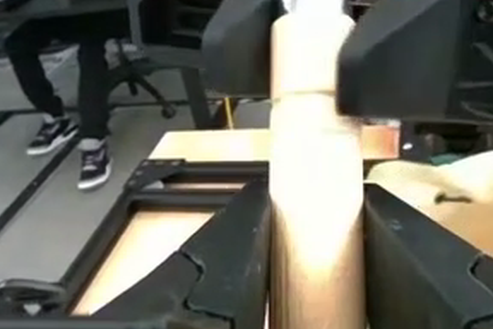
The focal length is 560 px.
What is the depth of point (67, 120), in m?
2.803
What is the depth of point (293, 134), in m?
0.096
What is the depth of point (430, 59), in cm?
10.4
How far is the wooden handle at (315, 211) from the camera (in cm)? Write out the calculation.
Actual span ≈ 1.5 cm
Endpoints: (273, 211), (360, 211)
Span in the image = 360 - 273 = 87 px
Distance from the camera = focal length · actual span / span in the image = 560 · 1.5 / 87 = 9.7 cm
